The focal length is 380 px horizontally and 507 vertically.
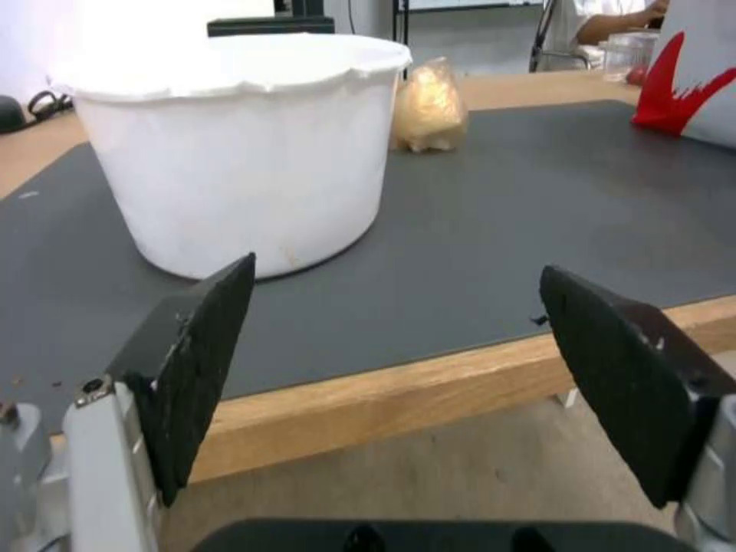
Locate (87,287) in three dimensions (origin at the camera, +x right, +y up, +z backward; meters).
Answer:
(-0.185, -0.005, -0.242)

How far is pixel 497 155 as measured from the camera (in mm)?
416

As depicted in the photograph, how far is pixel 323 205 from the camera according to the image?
0.808 feet

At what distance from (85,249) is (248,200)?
0.153m

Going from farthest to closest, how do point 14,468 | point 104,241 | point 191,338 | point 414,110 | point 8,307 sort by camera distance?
point 414,110, point 104,241, point 8,307, point 191,338, point 14,468

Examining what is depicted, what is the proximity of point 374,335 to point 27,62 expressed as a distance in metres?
0.802

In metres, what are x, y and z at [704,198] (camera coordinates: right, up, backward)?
(0.301, 0.053, -0.329)

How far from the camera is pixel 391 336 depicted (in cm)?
20.8

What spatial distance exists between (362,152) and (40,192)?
32.9 centimetres

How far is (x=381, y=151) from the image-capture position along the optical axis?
10.68 inches

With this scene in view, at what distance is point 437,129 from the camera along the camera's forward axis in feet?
1.327

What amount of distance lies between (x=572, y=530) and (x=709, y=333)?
0.242 metres

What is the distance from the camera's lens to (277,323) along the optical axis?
219 millimetres

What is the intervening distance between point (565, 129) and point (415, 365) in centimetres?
41.6

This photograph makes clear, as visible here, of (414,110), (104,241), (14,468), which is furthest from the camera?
(414,110)

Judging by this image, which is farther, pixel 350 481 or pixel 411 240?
pixel 350 481

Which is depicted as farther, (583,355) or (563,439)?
(563,439)

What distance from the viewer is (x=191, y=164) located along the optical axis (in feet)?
0.674

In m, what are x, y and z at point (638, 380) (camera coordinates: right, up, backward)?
(0.064, -0.018, -0.087)

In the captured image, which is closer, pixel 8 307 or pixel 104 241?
pixel 8 307

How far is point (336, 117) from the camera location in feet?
0.729

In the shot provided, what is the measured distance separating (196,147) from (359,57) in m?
0.176

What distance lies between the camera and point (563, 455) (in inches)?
42.75
